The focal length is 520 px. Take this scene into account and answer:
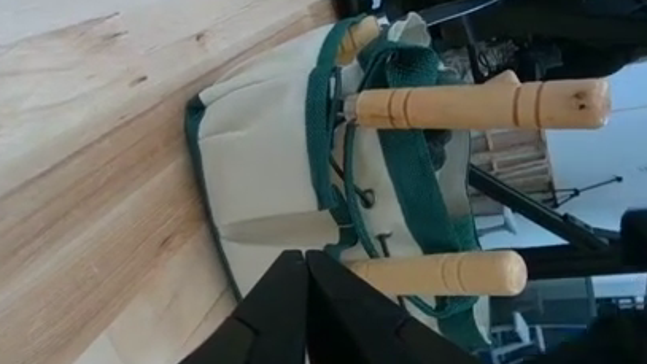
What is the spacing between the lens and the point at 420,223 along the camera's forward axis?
10.65 inches

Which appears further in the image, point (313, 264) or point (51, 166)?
point (51, 166)

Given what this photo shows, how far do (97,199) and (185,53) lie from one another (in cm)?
13.5

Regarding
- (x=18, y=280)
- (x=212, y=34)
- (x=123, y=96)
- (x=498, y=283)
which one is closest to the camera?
(x=18, y=280)

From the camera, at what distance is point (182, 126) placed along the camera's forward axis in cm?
32.4

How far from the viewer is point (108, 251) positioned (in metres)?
0.247

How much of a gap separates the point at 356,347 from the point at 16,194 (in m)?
0.193

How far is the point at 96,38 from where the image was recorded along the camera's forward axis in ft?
0.866

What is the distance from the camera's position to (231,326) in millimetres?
70

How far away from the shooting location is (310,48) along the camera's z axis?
0.292 meters

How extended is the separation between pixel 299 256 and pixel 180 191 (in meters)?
0.225

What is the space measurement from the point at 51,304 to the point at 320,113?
15.7cm

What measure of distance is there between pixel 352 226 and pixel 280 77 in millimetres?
91

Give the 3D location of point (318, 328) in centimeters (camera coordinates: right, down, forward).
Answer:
(-0.1, 2.4, 8.6)

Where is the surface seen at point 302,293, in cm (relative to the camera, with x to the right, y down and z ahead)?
(-0.4, 1.8, 8.3)

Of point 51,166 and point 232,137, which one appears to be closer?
point 51,166

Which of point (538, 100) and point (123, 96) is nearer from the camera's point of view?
point (538, 100)

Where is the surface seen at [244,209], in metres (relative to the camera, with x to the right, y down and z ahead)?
(-0.048, 0.016, 0.304)

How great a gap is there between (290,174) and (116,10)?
0.137 m

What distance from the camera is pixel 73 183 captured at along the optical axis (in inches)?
9.21

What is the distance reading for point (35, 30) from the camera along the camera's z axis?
228 mm

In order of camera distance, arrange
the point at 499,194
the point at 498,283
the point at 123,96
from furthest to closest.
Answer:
the point at 499,194, the point at 123,96, the point at 498,283

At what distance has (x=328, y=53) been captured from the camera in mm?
281
